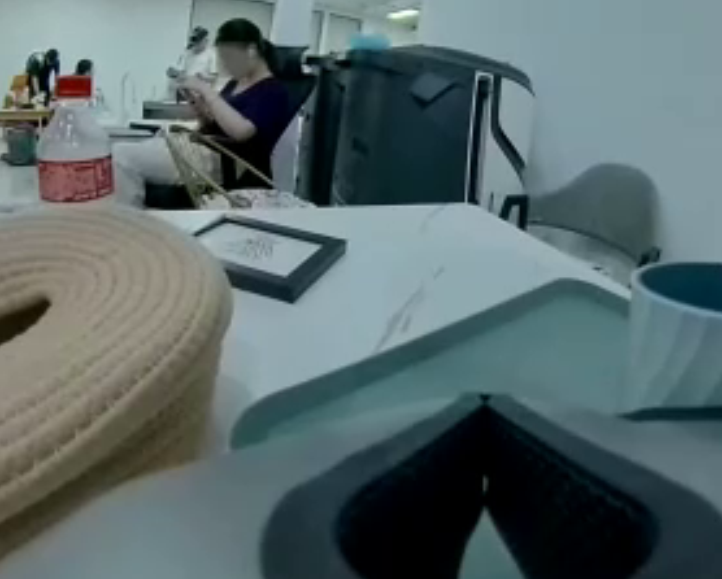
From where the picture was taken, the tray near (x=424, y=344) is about 273 millimetres away.
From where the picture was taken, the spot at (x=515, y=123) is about 1239 millimetres away.
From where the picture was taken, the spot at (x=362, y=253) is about 429 millimetres away.
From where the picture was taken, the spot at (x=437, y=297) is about 352 millimetres away.
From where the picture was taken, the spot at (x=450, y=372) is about 259 millimetres away.
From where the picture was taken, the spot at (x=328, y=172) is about 1932 millimetres away.
